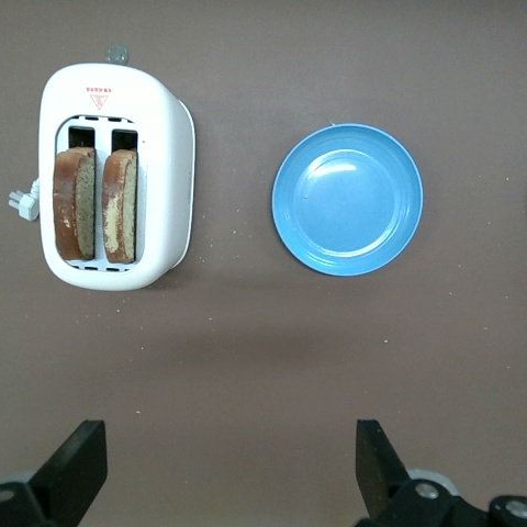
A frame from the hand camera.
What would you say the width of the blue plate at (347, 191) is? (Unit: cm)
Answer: roughly 19.7 centimeters
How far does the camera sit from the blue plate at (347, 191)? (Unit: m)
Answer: 0.573 meters from the camera.
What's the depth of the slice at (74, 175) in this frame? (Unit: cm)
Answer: Maybe 36.5 centimeters.
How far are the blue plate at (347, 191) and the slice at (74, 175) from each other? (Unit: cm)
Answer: My estimate is 34.8 centimeters.
